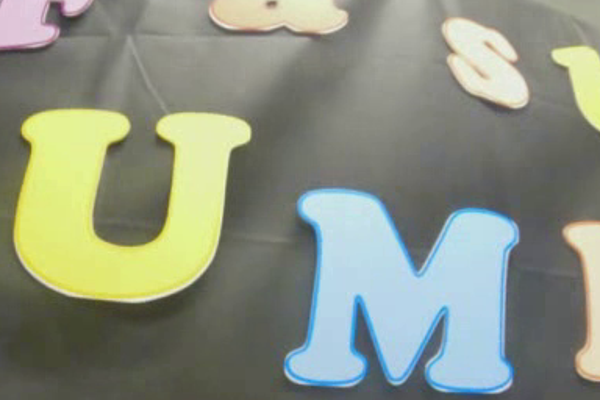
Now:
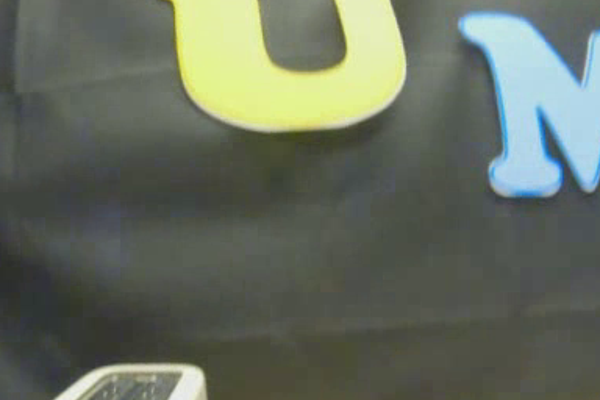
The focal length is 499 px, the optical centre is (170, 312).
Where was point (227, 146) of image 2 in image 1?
[42, 299]
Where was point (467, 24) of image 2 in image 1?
[308, 201]
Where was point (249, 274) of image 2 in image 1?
out of view
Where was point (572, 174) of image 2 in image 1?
[380, 367]
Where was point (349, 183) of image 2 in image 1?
[135, 349]
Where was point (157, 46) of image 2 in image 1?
[5, 190]
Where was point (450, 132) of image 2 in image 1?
[260, 313]
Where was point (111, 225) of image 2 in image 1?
out of view
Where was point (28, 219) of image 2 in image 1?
out of view
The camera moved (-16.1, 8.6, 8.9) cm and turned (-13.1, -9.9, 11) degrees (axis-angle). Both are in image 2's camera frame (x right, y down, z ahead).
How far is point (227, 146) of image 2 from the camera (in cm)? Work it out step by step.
In image 1: (42, 299)
Lens distortion: too large to triangulate
Depth: about 60.8 cm
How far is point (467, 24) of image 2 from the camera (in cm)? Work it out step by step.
In image 1: (308, 201)
Lens distortion: too large to triangulate
Depth: about 50.6 cm
